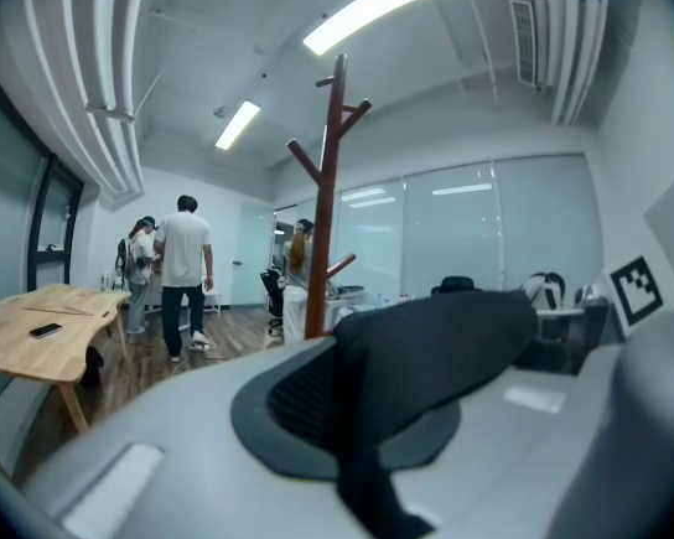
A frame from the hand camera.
Query: Which is closer: the spot at column 185, row 190, the spot at column 200, row 352? Answer in JSON.
Result: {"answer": "spot at column 200, row 352"}
Query: In terms of depth, which comes first from the camera: the spot at column 223, row 299 or the spot at column 392, row 191? Answer in JSON.
Result: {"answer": "spot at column 392, row 191"}
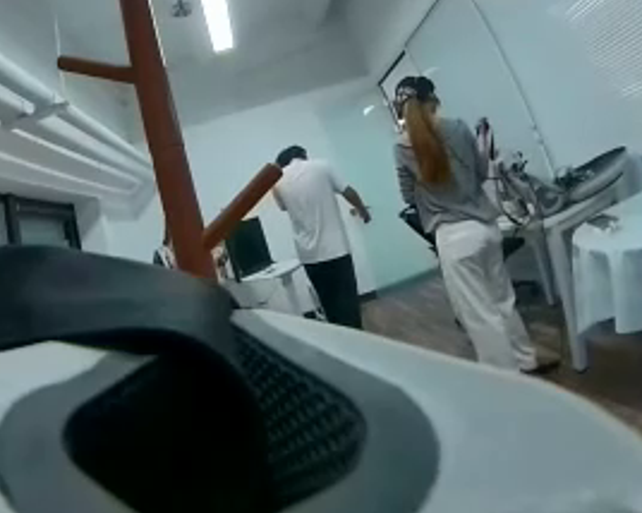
Query: Which is closer: the spot at column 336, row 123, the coat rack at column 142, row 70? Answer in JSON.
Result: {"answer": "coat rack at column 142, row 70"}
Query: In terms of depth, which comes first from the camera: the spot at column 487, row 13 or the spot at column 446, row 233? Answer in JSON.
Result: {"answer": "spot at column 446, row 233"}
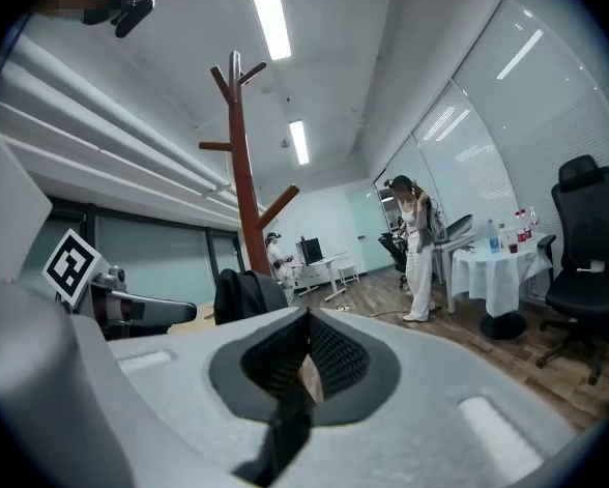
Query: Which is closer: the spot at column 336, row 113, the coat rack at column 244, row 168? Answer in JSON.
Result: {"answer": "coat rack at column 244, row 168"}
Query: In terms of depth, which comes first from the camera: the spot at column 184, row 190 or the spot at column 183, row 276? Answer in JSON.
Result: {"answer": "spot at column 184, row 190"}
